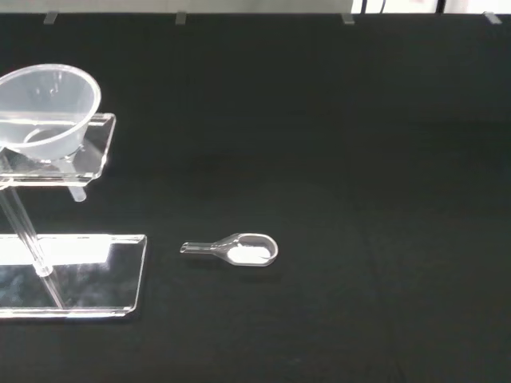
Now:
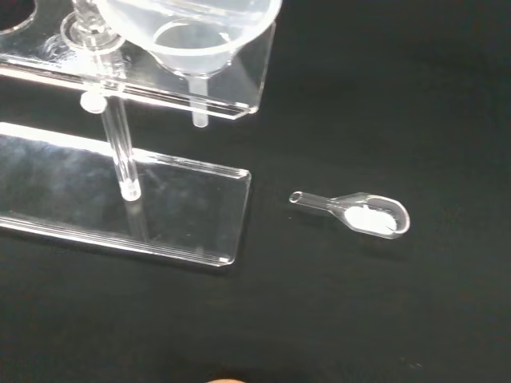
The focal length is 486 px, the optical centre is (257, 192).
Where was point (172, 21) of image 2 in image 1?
[38, 128]
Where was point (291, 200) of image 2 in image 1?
[181, 251]
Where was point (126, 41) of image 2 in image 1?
[4, 148]
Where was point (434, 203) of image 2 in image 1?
[300, 232]
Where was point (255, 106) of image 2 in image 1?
[98, 172]
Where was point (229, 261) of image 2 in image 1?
[131, 308]
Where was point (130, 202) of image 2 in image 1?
[44, 277]
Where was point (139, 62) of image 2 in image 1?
[16, 161]
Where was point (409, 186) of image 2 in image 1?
[278, 223]
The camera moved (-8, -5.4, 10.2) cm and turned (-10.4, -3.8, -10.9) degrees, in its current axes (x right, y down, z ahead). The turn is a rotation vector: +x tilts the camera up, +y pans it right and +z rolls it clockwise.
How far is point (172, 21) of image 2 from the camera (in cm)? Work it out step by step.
In image 1: (38, 128)
Lens distortion: small
With the camera's turn undone = (38, 128) rotated by (10.4, 3.8, 10.9) degrees = (91, 0)
Shift in x = 91 − 172 = -81 px
Pixels from centre = 91 − 257 = -166 px
Depth = (focal length × move right − pixels from centre × move ahead) ÷ shift = (486 × (-8) − (-166) × 10.2) ÷ (-81) = (-3888 − (-1693.2)) ÷ (-81) = -2194.8 ÷ (-81) = 27.1 cm
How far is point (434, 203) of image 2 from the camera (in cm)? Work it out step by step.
In image 1: (300, 232)
Lens distortion: small
With the camera's turn undone = (300, 232) rotated by (10.4, 3.8, 10.9) degrees = (333, 155)
Shift in x = 333 − 434 = -101 px
Pixels from centre = 333 − 257 = 76 px
Depth = (focal length × move right − pixels from centre × move ahead) ÷ shift = (486 × (-8) − 76 × 10.2) ÷ (-101) = (-3888 − 775.2) ÷ (-101) = -4663.2 ÷ (-101) = 46.2 cm
